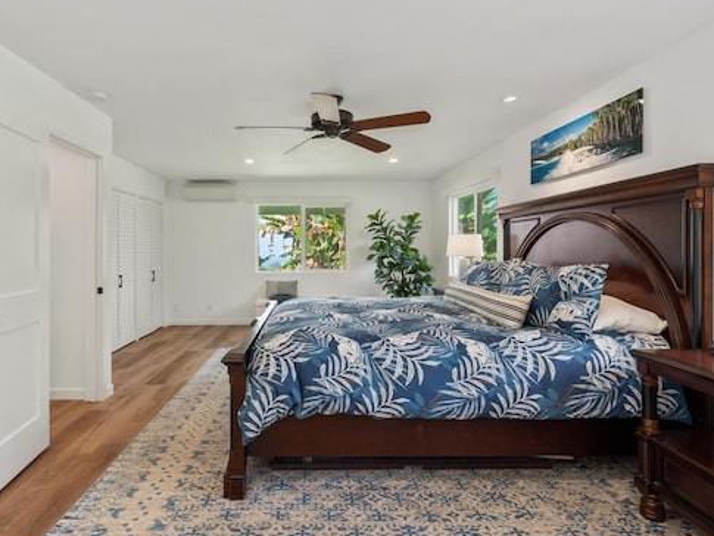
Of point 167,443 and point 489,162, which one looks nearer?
point 167,443

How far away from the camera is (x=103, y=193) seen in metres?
3.18

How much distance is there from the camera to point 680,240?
234cm

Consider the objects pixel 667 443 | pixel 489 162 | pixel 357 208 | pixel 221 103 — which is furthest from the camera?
pixel 357 208

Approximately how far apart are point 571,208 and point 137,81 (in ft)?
10.3

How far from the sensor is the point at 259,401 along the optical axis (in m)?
1.96

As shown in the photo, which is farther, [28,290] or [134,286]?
[134,286]

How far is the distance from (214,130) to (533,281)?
293cm

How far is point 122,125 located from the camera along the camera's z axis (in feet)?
11.8

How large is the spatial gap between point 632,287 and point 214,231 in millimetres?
5480

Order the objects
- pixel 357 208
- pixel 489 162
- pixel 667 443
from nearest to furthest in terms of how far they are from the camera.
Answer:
1. pixel 667 443
2. pixel 489 162
3. pixel 357 208

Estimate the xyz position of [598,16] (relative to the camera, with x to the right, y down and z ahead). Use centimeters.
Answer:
(115, -120, 215)

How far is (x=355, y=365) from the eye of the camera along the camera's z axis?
2.06m

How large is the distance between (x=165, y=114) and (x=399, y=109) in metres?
1.87

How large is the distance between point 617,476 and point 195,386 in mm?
3038

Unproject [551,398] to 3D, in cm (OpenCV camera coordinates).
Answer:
(94, 64, 213)

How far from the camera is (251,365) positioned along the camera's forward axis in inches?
81.0

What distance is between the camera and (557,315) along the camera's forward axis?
2.47m

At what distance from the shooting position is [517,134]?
13.5 ft

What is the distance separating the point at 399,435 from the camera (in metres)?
2.15

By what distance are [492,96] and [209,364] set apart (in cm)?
354

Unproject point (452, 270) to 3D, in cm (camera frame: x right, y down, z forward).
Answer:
(129, 3, 592)
